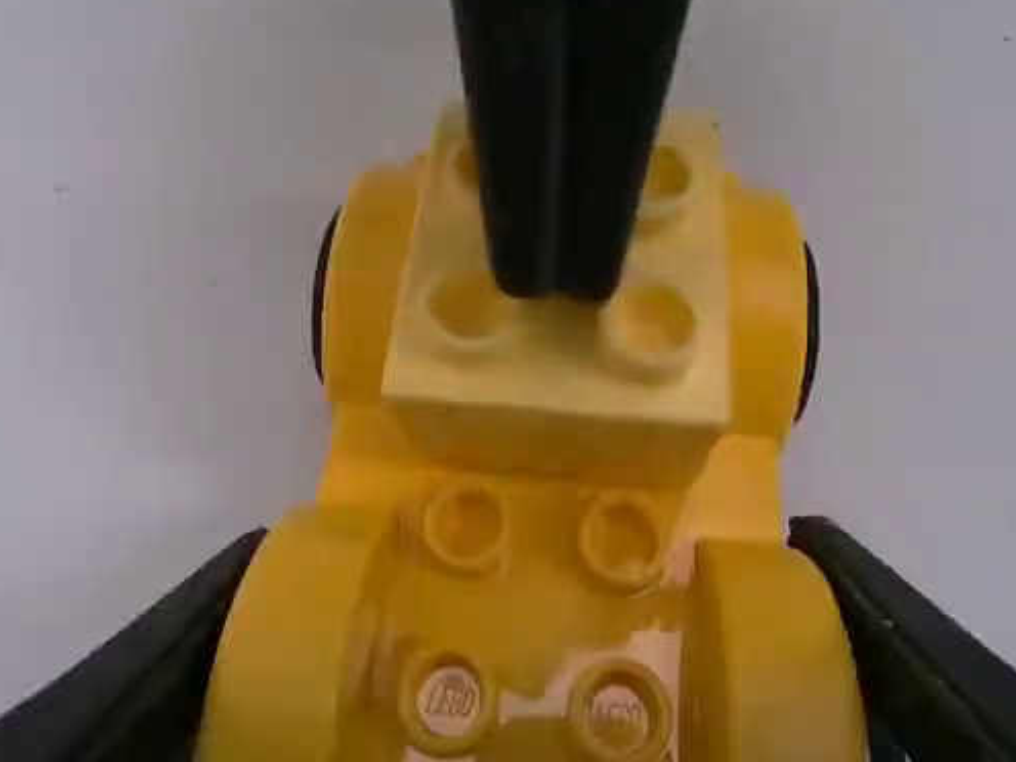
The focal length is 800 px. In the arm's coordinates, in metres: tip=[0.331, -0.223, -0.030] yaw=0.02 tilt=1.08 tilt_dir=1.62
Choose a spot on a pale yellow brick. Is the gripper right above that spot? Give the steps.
Pale yellow brick: at (554, 406)
Going straight down, the gripper lands at: (533, 568)
Offset right in the picture: about 0.003 m
Offset up in the picture: about 0.006 m
Picture right, in the arm's axes = (cos(yaw), sin(yaw)) = (cos(0.02), sin(0.02)) = (1.000, 0.020)
Picture up, in the arm's axes = (-sin(yaw), cos(yaw)) = (-0.020, 1.000)
Move = offset right * picture right + offset up * picture up = 0.003 * (1.000, 0.020) + 0.006 * (-0.020, 1.000) = (0.003, 0.006) m
New position = tip + move = (0.331, -0.223) + (0.003, 0.006) = (0.334, -0.217) m
Length of the move = sqrt(0.003^2 + 0.006^2) = 0.007 m
Lined up (within 0.02 m)? 0.007 < 0.02, so yes
